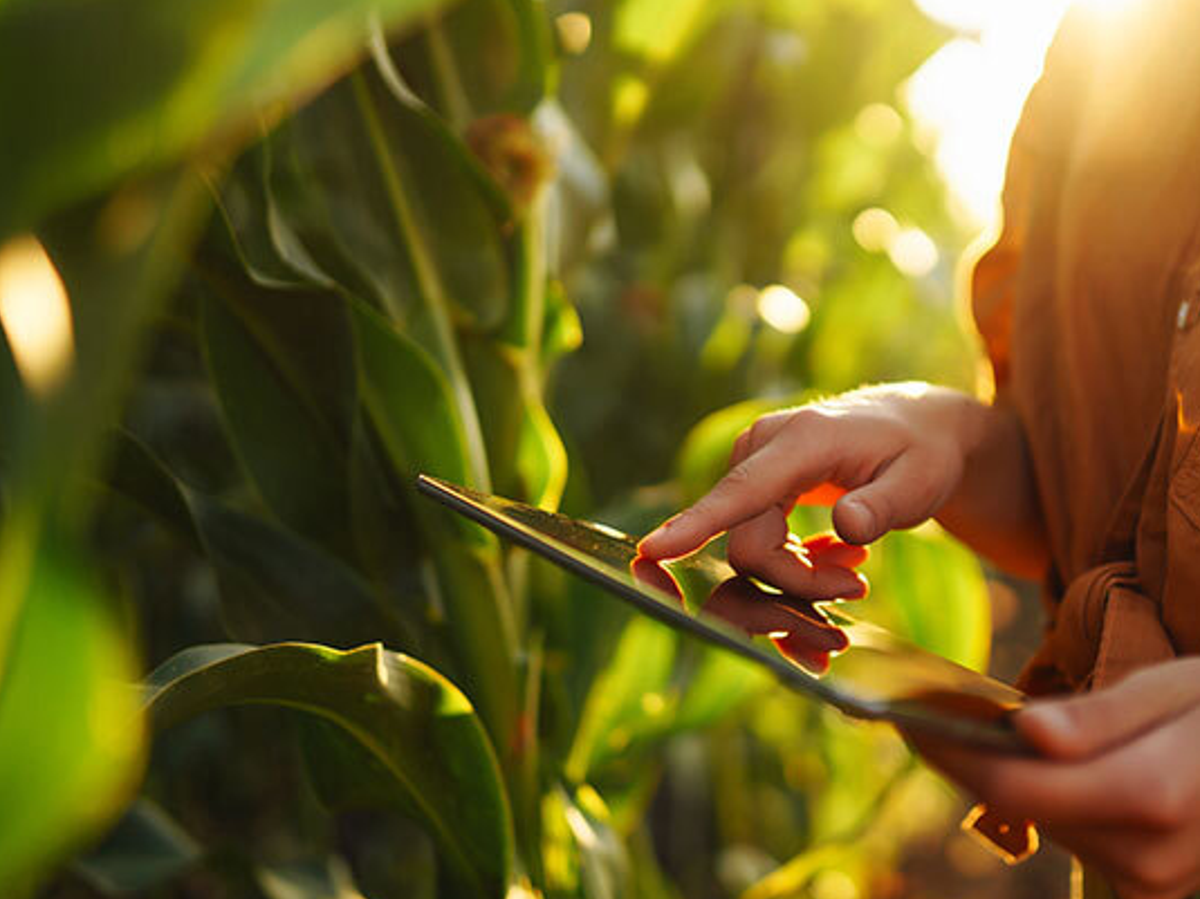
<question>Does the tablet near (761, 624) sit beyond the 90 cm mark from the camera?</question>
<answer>nope</answer>
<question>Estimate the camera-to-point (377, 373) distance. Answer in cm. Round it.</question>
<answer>76</answer>
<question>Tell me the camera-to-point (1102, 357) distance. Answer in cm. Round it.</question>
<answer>82</answer>
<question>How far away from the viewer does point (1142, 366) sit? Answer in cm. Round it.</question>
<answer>80</answer>
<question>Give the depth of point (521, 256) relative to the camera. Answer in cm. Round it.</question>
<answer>82</answer>
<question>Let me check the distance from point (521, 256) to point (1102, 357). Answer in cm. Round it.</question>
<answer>28</answer>
